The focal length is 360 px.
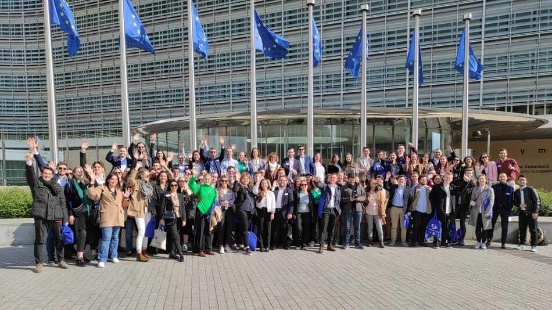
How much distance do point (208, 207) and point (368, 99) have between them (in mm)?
24473

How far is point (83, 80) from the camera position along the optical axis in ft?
128

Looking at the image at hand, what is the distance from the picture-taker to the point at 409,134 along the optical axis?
23172 mm

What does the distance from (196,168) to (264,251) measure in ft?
8.76

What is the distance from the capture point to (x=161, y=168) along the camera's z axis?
8.62 meters

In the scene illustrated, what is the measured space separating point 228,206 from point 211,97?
2725 cm

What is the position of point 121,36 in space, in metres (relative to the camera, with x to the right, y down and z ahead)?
(-5.32, -4.06, 12.26)

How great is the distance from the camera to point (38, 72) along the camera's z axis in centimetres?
4038

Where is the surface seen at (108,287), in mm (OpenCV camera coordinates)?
(-2676, 2110, 5699)

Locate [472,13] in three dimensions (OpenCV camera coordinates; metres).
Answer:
(15.12, -10.92, 27.45)

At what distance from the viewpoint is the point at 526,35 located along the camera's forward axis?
86.3 feet

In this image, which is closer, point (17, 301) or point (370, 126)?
point (17, 301)

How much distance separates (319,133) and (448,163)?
41.1 feet

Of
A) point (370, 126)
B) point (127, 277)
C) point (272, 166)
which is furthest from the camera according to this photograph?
point (370, 126)

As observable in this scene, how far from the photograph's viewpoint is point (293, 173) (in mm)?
9656

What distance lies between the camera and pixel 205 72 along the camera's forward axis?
112 feet

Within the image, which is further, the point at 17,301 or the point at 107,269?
the point at 107,269

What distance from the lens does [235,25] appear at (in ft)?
110

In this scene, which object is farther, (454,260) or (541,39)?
(541,39)

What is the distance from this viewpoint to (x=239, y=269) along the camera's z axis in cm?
681

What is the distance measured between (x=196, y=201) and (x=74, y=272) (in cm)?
262

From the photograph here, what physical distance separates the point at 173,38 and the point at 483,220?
33469 mm

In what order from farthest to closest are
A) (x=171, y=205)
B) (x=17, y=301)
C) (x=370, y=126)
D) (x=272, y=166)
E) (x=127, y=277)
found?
(x=370, y=126), (x=272, y=166), (x=171, y=205), (x=127, y=277), (x=17, y=301)
